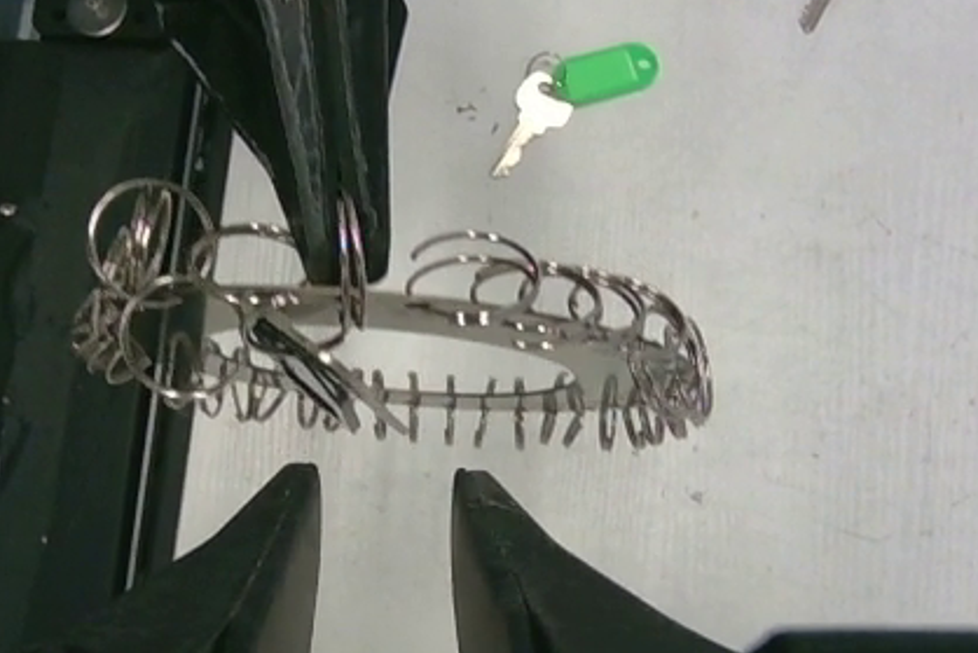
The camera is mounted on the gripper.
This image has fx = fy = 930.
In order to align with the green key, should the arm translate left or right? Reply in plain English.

Right, I think.

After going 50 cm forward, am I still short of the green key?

No

